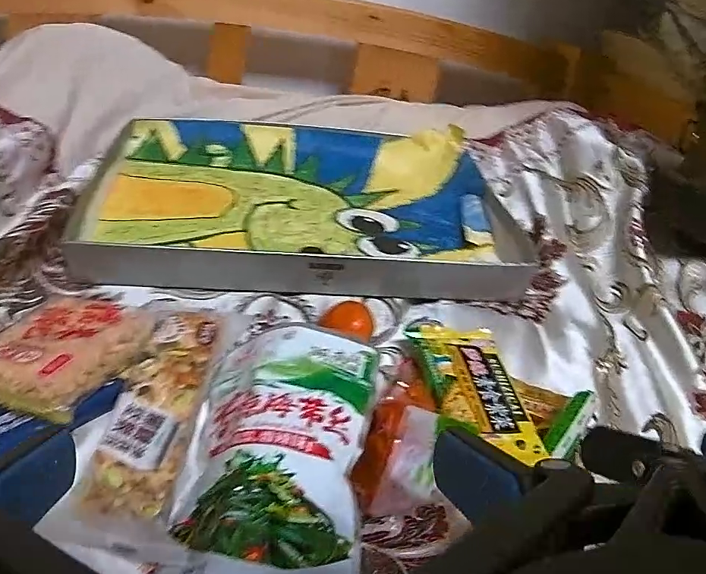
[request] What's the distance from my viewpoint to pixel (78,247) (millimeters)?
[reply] The depth is 354 millimeters.
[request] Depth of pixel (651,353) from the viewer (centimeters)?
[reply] About 41.4 centimeters.
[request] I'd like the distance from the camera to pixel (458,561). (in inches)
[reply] Looks like 2.7 inches.
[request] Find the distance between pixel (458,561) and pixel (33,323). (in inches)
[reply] Just about 11.7 inches.
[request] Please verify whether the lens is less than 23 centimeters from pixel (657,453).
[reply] yep
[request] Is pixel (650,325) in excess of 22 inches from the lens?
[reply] nope
